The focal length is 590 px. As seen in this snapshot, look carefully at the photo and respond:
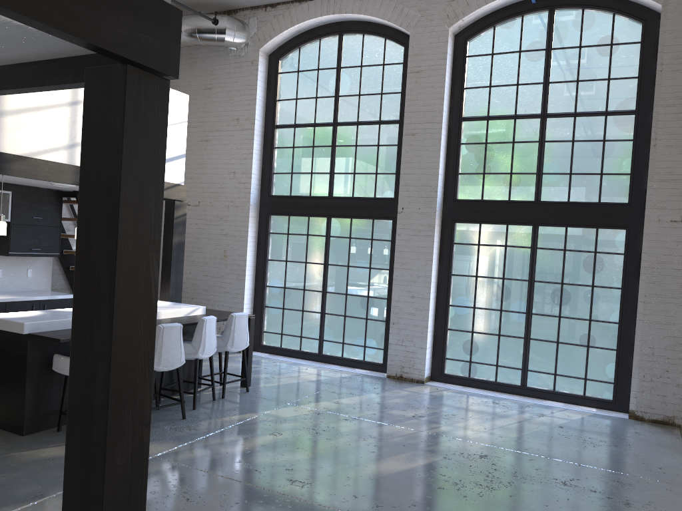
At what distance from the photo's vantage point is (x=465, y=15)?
7.70m

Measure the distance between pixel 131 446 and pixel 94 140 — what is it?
845mm

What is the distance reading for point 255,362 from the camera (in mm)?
8622

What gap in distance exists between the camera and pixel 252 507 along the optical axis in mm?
3904

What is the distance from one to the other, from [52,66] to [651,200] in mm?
6586

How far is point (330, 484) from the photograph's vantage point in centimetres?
436

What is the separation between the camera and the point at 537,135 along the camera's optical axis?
299 inches

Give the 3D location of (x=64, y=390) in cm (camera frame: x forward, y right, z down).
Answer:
(513, -240, 110)

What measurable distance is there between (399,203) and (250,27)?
3.78m

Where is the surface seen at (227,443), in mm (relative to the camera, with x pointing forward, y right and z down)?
(5099, -981, 1546)

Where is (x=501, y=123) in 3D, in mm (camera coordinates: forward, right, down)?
(7800, 2124, -1867)

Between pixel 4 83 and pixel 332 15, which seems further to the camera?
pixel 332 15

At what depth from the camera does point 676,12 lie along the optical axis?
662 centimetres

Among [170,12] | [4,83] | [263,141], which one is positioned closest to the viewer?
[170,12]

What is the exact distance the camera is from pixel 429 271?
7.90 meters

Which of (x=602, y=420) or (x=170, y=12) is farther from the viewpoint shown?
(x=602, y=420)

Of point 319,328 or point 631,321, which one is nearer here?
point 631,321

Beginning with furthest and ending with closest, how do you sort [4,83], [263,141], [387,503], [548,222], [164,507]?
1. [263,141]
2. [548,222]
3. [387,503]
4. [164,507]
5. [4,83]

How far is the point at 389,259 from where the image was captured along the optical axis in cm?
851

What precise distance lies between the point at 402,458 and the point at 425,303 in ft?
10.5

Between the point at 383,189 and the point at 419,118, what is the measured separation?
3.82 feet

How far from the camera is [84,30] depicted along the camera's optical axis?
1.39 metres

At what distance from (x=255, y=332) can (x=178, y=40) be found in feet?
26.4
